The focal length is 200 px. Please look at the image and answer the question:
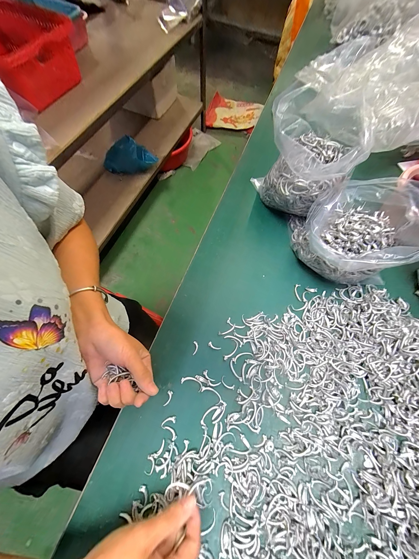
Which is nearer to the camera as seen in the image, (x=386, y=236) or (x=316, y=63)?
(x=386, y=236)

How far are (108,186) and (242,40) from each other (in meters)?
1.598

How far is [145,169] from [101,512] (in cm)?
121.0

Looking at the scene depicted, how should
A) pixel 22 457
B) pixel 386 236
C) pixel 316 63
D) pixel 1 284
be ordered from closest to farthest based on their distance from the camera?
pixel 1 284, pixel 22 457, pixel 386 236, pixel 316 63

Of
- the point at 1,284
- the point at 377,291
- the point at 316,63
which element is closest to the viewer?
the point at 1,284

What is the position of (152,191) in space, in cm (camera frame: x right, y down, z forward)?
(-37.4, -58.1, 132.4)

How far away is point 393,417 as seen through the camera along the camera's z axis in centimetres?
27.8

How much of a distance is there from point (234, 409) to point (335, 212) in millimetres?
324

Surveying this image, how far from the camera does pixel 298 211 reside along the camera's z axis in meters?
0.363

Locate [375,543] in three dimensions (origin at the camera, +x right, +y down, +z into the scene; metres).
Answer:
(0.191, 0.304, 0.232)

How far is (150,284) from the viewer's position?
105.3 cm

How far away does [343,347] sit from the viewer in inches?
12.13

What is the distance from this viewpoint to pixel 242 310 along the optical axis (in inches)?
12.86

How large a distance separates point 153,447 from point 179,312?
0.572 ft

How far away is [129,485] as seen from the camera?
241 mm

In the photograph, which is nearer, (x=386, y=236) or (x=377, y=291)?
(x=386, y=236)

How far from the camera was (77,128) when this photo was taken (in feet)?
2.721

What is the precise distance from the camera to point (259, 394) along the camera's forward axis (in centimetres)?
28.3

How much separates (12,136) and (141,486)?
0.390m

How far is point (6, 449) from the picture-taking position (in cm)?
17.0

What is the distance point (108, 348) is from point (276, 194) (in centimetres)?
34.9

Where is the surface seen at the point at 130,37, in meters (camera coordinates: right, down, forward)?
(-0.358, -1.095, 0.910)
